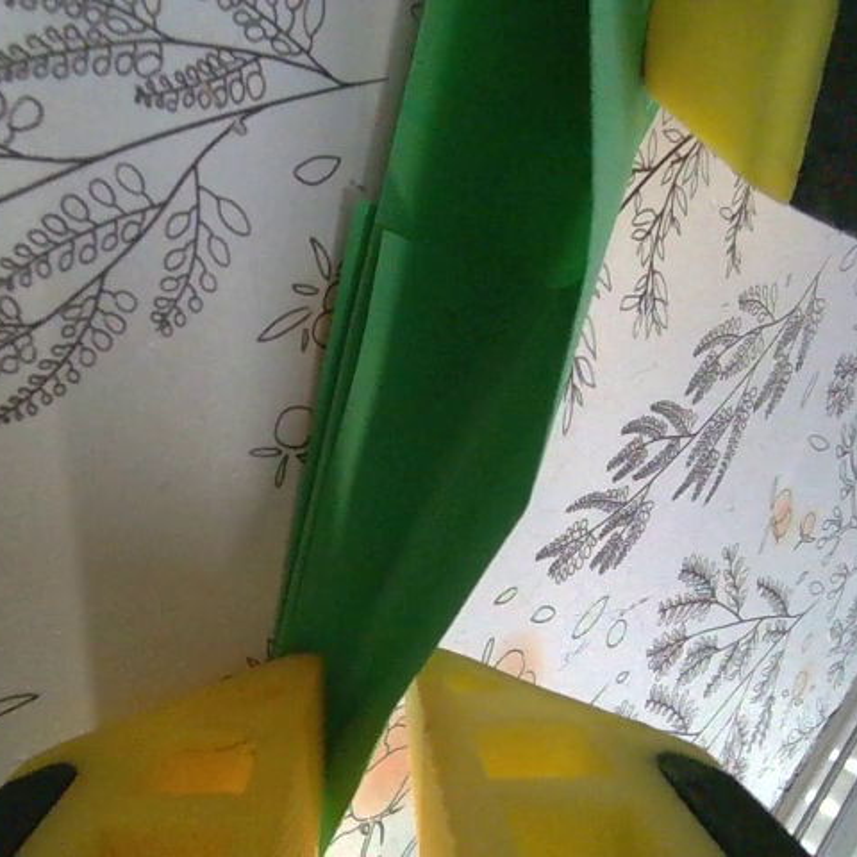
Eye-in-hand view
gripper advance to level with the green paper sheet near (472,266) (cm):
1.8
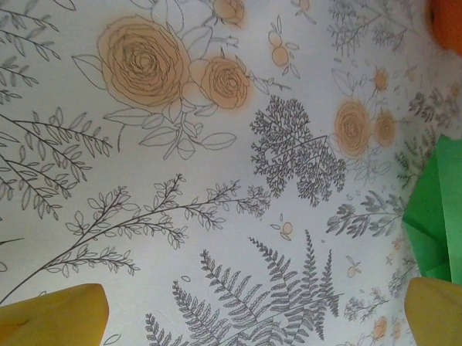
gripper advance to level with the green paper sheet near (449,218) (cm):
12.0
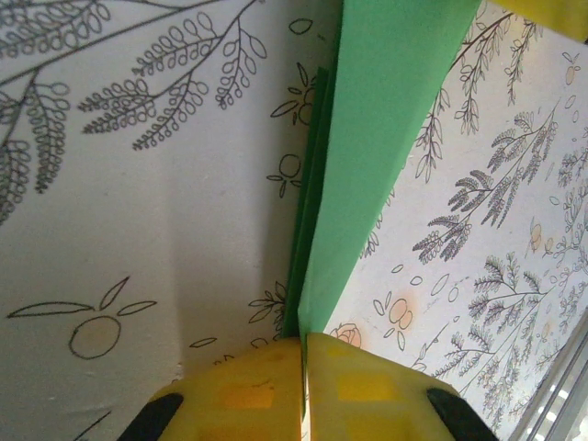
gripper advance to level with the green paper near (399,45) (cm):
3.1
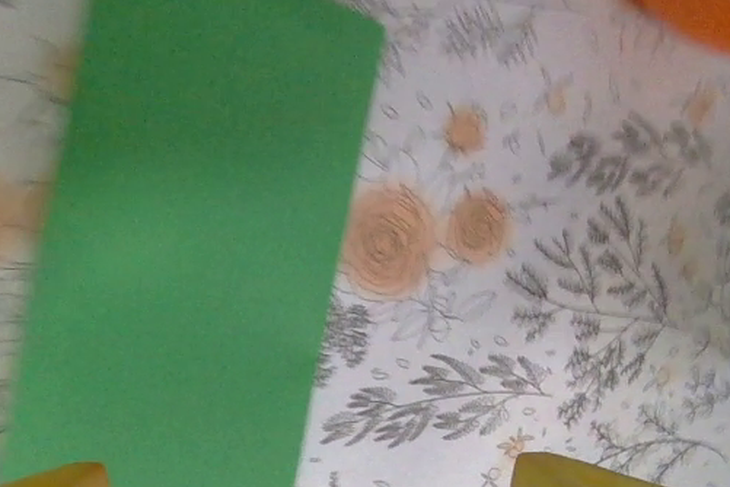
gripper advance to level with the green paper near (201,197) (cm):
10.4
